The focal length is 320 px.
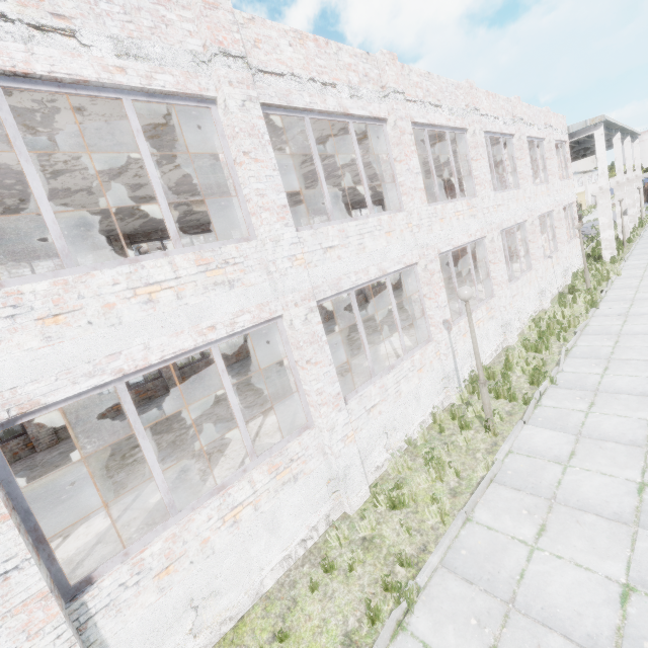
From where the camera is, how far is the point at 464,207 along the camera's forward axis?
10195 mm

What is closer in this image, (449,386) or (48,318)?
(48,318)

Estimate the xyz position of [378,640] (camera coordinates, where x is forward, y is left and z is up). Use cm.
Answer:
(403, -67, -393)

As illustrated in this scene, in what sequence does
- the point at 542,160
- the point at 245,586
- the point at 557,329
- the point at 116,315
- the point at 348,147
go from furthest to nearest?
the point at 542,160 > the point at 557,329 > the point at 348,147 > the point at 245,586 > the point at 116,315

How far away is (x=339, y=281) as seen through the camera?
6535mm

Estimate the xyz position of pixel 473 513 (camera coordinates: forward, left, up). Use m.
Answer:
(5.55, -2.56, -3.25)

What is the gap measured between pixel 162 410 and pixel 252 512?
818cm

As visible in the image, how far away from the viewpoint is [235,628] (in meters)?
4.79

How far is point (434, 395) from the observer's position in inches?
342

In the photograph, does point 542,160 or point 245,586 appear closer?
point 245,586

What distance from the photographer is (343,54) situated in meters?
6.86

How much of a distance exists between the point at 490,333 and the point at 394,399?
5.62 metres

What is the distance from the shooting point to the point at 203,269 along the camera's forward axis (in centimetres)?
473

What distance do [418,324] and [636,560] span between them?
19.5 ft

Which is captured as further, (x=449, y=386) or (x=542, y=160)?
(x=542, y=160)

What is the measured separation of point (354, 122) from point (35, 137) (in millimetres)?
5866

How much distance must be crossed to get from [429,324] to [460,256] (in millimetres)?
19484

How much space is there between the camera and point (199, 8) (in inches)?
183

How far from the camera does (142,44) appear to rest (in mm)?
4316

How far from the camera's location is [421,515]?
5.80m

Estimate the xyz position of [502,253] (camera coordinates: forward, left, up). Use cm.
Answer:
(1157, -638, 251)

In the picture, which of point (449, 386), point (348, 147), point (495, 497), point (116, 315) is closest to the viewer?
point (116, 315)

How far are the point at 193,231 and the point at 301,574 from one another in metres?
13.9
